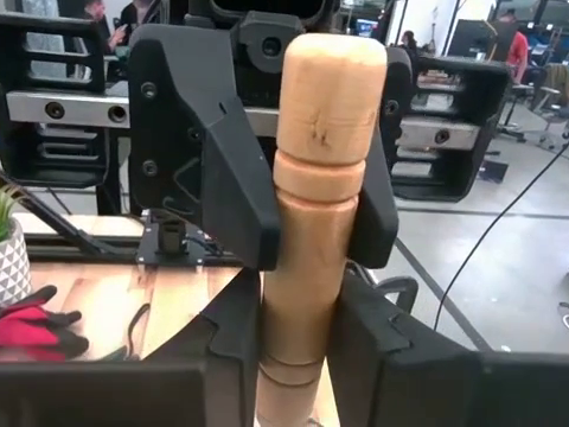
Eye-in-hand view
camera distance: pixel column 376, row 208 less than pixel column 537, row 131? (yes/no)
yes
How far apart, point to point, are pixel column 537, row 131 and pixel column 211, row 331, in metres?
6.656
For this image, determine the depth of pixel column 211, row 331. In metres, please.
0.065
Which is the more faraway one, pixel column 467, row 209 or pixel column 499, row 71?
pixel column 467, row 209
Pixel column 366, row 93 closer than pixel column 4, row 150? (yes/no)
yes
